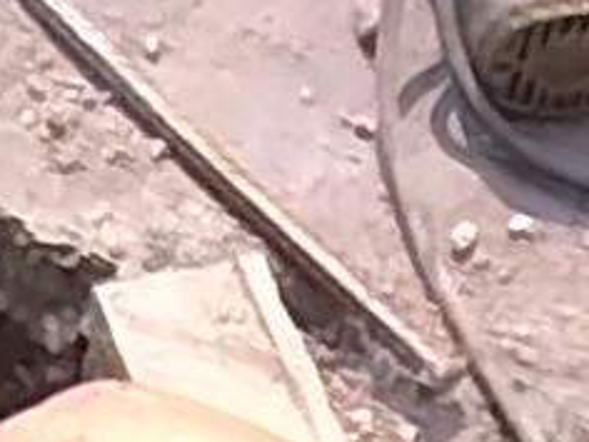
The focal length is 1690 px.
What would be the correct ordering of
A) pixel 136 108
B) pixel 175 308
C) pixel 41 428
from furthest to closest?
pixel 136 108
pixel 175 308
pixel 41 428

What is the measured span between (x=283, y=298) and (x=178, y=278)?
0.045 meters

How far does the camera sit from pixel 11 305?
26.80 inches

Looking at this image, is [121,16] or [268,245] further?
[121,16]

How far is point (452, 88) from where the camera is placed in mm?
737

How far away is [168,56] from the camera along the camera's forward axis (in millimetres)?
734

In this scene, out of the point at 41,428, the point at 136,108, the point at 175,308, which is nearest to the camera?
the point at 41,428

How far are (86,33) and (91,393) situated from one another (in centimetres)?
23.7

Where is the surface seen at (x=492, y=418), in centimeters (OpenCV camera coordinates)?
(7.4, 7.4, 64.9)

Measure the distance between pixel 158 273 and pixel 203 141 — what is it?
0.069 m

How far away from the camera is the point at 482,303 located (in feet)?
2.229

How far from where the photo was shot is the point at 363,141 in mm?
722

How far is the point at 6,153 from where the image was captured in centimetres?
68.9

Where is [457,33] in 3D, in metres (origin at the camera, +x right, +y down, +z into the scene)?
(0.069, -0.079, 0.721)

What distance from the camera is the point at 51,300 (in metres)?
0.679

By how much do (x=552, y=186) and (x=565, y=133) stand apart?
3.4 cm

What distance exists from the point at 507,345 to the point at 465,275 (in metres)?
0.036

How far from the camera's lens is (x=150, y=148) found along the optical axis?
698 mm

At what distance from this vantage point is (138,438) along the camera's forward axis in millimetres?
511

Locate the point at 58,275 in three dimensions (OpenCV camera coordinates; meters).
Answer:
(-0.094, 0.022, 0.672)

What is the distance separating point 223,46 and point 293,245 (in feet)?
0.387

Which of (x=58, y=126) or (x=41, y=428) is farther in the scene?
(x=58, y=126)
